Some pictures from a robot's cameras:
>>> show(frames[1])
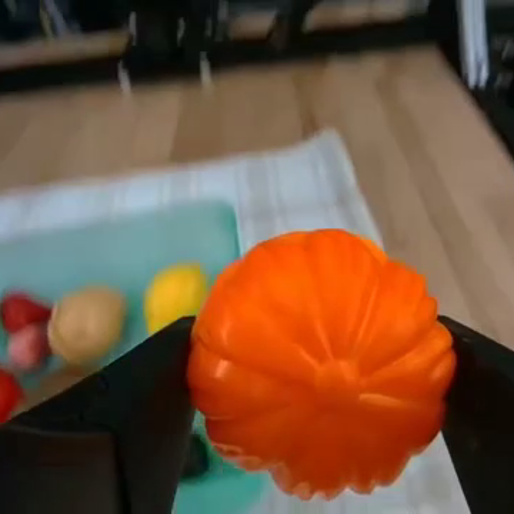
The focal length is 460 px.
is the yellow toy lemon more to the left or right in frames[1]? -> Left.
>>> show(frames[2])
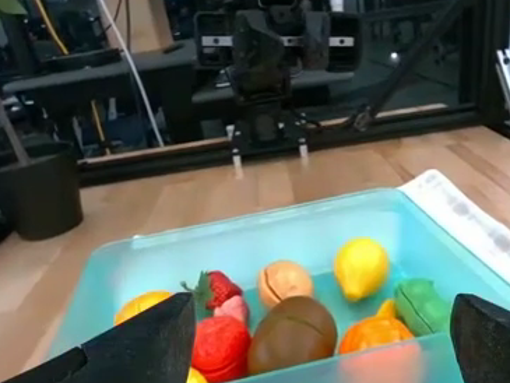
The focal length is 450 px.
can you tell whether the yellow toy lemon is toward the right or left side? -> Right.
